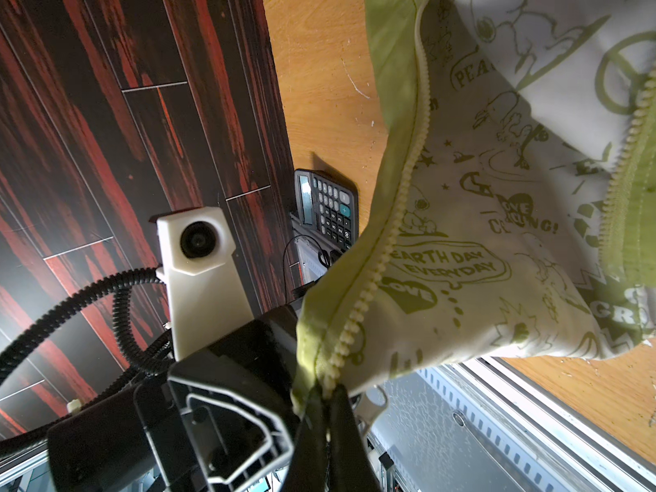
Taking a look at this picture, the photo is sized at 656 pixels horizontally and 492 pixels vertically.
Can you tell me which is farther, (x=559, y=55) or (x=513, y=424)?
(x=513, y=424)

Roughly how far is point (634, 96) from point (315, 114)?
39.2cm

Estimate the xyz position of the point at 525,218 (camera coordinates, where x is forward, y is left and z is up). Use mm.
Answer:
(174, -124, 16)

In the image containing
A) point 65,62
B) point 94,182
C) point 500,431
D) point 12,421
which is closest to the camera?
point 500,431

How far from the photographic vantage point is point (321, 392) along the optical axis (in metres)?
0.09

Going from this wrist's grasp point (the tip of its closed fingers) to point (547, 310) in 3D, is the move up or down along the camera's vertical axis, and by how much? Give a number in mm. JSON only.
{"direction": "up", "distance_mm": 19}

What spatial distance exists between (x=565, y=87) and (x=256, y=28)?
1.975 ft

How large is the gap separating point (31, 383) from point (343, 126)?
0.77 meters

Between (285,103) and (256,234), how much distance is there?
30.4cm

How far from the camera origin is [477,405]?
1.132 feet

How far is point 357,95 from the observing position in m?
0.35

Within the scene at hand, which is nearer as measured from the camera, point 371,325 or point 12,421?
point 371,325

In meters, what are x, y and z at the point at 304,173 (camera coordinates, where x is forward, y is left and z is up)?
(0.492, 0.043, 0.123)

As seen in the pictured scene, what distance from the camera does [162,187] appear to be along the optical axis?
556 mm

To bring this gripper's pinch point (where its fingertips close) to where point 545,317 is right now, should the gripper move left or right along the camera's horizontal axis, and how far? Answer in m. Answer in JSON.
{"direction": "right", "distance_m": 0.112}

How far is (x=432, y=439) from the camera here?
0.47 meters

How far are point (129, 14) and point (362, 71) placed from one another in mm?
425

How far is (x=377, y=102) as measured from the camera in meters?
0.32

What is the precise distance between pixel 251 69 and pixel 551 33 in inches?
22.77

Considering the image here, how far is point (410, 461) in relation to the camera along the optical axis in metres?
0.58

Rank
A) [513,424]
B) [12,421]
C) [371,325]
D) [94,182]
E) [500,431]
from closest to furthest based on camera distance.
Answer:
1. [371,325]
2. [513,424]
3. [500,431]
4. [94,182]
5. [12,421]

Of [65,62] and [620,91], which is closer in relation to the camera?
[620,91]

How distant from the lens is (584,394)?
23.5cm

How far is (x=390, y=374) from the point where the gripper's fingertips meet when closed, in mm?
25

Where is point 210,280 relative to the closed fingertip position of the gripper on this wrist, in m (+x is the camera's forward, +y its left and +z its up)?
(0.067, 0.067, 0.031)

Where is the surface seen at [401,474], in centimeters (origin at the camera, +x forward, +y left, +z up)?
(65.9, -17.3, -50.7)

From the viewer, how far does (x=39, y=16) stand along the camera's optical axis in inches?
15.83
